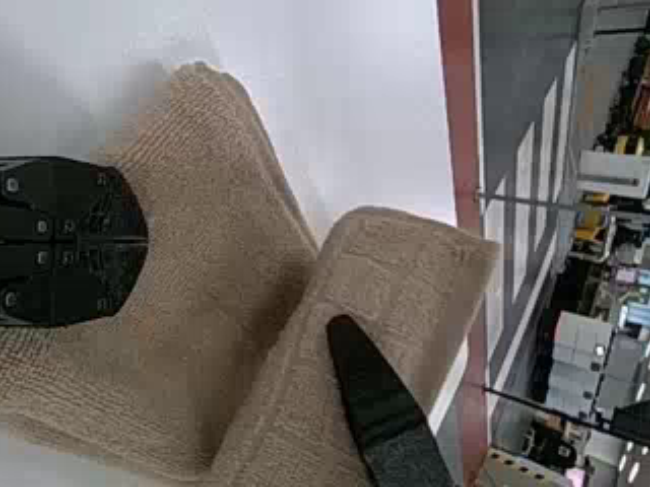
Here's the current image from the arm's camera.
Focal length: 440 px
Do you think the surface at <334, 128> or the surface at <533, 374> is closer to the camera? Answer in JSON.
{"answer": "surface at <334, 128>"}

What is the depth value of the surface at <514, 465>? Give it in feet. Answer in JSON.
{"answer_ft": 19.3}

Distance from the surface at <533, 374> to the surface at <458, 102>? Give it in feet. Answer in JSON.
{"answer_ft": 23.7}

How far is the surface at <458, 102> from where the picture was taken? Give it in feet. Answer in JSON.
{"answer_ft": 9.1}

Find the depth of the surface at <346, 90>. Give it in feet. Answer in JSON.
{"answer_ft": 1.1}

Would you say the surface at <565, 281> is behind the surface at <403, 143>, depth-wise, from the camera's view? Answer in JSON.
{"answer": true}

